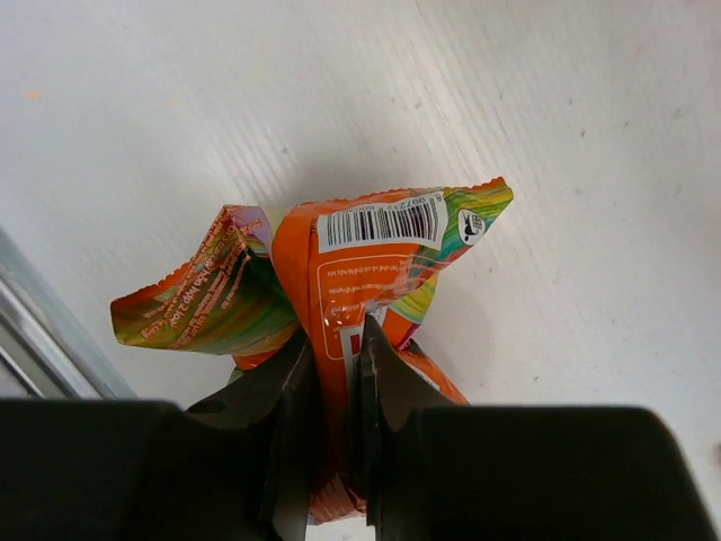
Need to know if point (512,260) is further from the camera than point (338,435). Yep.
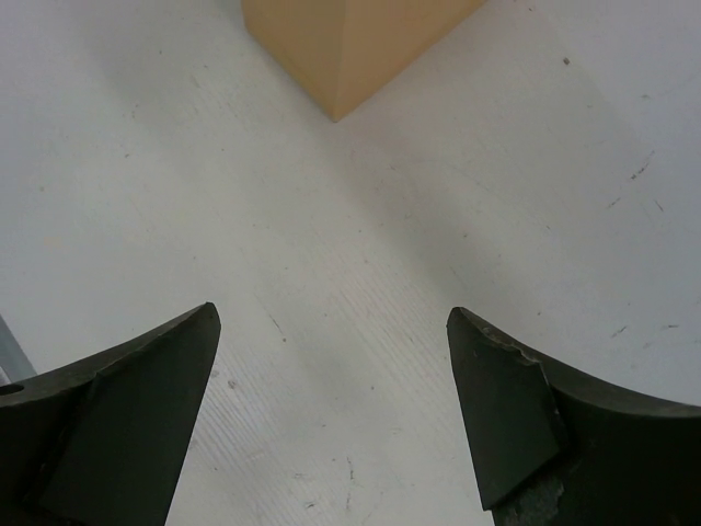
Need to know if point (579,446) is further from the camera than point (661,366). Nope.
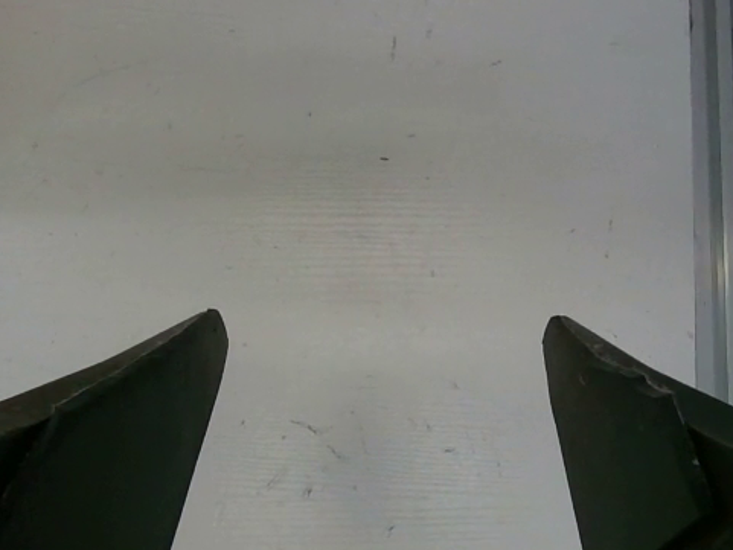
Need to know if point (69,465) is further from the camera than point (159,11). Nope.
